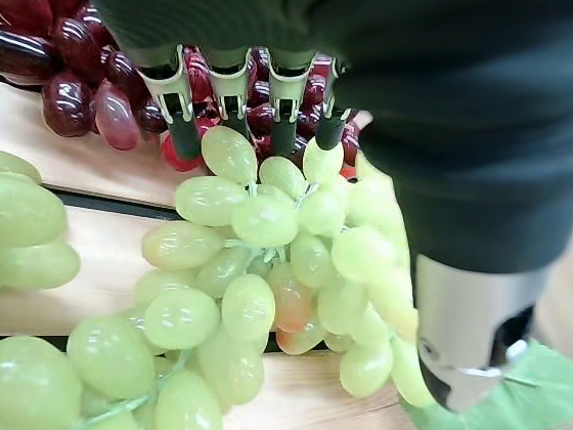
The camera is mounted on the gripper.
<question>Find the depth of point 77,109. Round it.</question>
<answer>about 16 centimetres</answer>
<question>Find the distance between point 451,274 and the camera. Round it.</question>
<answer>about 7 centimetres</answer>
<question>Please tell me whether point 545,392 or point 437,396 is farther from the camera.</question>
<answer>point 545,392</answer>
<question>Does point 122,302 fall at a range of less than 6 centimetres from the camera? Return a boolean.</question>
<answer>false</answer>
<question>Point 360,101 is less than 10 centimetres from camera, true? Return a boolean.</question>
<answer>true</answer>
<question>Tell me how far into the scene point 29,293 sits, measured from the camera. Round it.</question>
<answer>about 13 centimetres</answer>
<question>How far would I have to move to get from point 77,109 to point 122,302 in a straight line? Round it.</question>
<answer>about 10 centimetres</answer>
